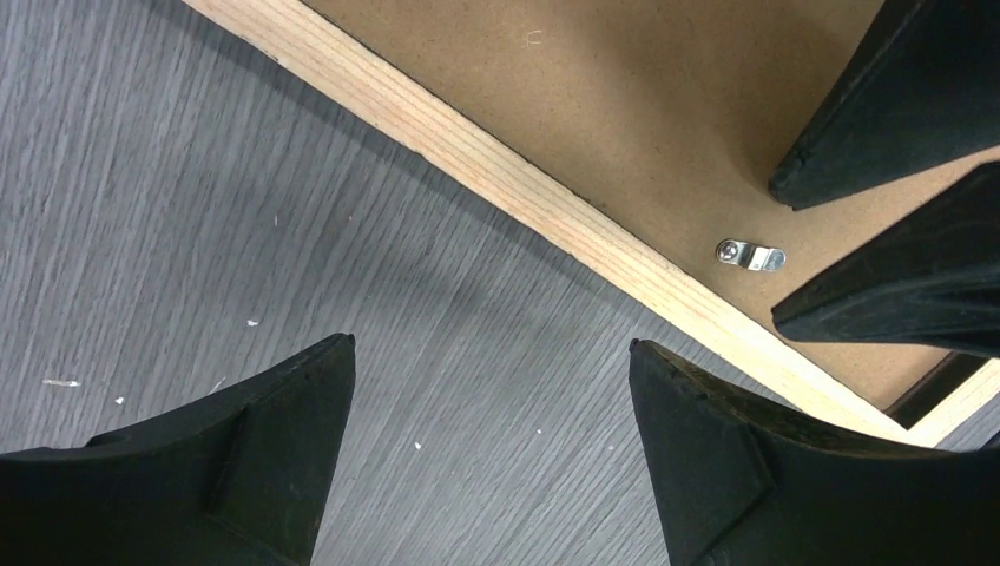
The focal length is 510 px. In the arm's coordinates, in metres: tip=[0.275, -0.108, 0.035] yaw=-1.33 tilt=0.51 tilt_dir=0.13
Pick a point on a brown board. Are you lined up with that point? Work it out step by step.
Brown board: at (655, 94)
Where the gripper would land: (488, 315)
Offset right in the picture ≈ 0.045 m
Offset up in the picture ≈ 0.069 m
Picture right, in the arm's axes = (cos(yaw), sin(yaw)) = (cos(-1.33), sin(-1.33)) = (0.238, -0.971)
Picture up, in the arm's axes = (-sin(yaw), cos(yaw)) = (0.971, 0.238)
Move = offset right · picture right + offset up · picture up = 0.045 · (0.238, -0.971) + 0.069 · (0.971, 0.238) = (0.078, -0.027) m
Target = tip + move = (0.275, -0.108) + (0.078, -0.027) = (0.353, -0.135) m
Distance to move = √(0.078² + (-0.027)²) = 0.083 m
Lined up (within 0.02 m)? 0.083 ≥ 0.02, so no
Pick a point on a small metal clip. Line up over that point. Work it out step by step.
Small metal clip: at (758, 258)
Where the gripper would land: (488, 315)
Offset right in the picture ≈ 0.085 m
Offset up in the picture ≈ 0.021 m
Picture right, in the arm's axes = (cos(yaw), sin(yaw)) = (cos(-1.33), sin(-1.33)) = (0.238, -0.971)
Picture up, in the arm's axes = (-sin(yaw), cos(yaw)) = (0.971, 0.238)
Move = offset right · picture right + offset up · picture up = 0.085 · (0.238, -0.971) + 0.021 · (0.971, 0.238) = (0.041, -0.078) m
Target = tip + move = (0.275, -0.108) + (0.041, -0.078) = (0.316, -0.186) m
Distance to move = √(0.041² + (-0.078)²) = 0.088 m
Already lined up (within 0.02 m)? 0.088 ≥ 0.02, so no
